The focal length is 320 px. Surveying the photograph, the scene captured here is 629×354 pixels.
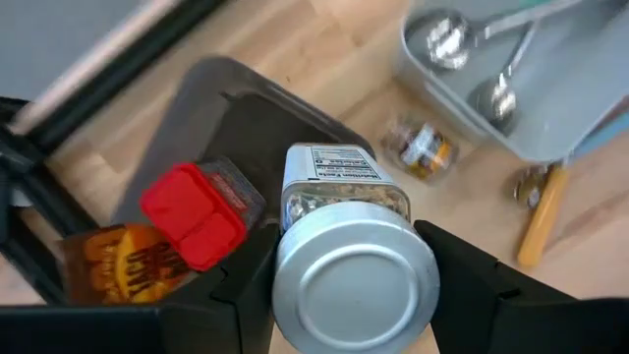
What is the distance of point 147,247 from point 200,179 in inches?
2.69

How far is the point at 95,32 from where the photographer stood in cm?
27.5

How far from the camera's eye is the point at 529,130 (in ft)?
0.806

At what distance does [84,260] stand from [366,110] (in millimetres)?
231

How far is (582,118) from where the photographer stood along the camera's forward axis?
20.9 cm

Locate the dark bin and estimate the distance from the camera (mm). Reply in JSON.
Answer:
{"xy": [212, 108], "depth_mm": 280}

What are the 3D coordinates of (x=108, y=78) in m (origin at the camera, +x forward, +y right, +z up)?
(0.268, -0.177, 0.086)

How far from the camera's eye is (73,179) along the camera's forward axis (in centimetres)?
29.3

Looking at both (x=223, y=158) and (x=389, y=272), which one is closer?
(x=389, y=272)

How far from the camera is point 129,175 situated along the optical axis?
292mm

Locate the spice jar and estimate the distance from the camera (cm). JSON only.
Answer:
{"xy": [350, 245], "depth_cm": 7.8}

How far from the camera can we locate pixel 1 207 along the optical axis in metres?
0.273

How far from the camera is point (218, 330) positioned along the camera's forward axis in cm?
5.8

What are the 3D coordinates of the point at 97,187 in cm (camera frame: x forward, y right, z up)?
(29.4, -20.5, -0.7)

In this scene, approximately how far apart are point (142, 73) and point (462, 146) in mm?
287

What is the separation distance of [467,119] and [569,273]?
0.179 meters

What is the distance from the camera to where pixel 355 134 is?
0.921ft

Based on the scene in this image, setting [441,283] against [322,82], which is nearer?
[441,283]
